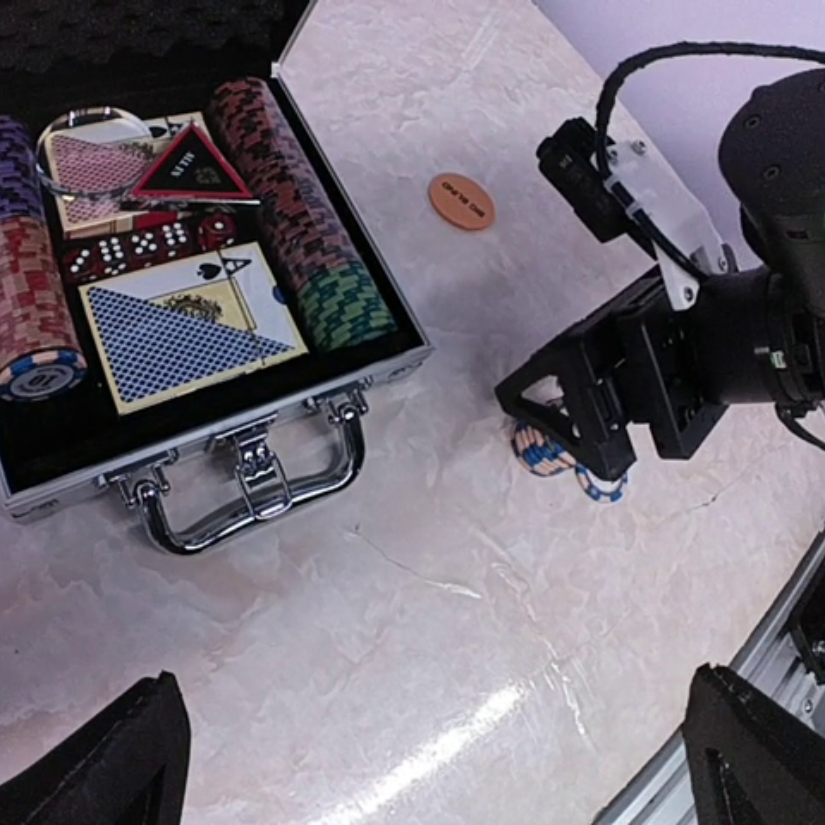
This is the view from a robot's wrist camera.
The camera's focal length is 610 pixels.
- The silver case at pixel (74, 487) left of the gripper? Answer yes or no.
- yes
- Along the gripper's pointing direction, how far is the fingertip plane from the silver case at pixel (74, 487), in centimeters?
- 10.6 cm
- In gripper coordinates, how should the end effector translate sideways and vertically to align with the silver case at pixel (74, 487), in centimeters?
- left: 13.3 cm, then down: 2.6 cm
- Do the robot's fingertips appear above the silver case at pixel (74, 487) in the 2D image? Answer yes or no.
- no
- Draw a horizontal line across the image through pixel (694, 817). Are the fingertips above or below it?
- above
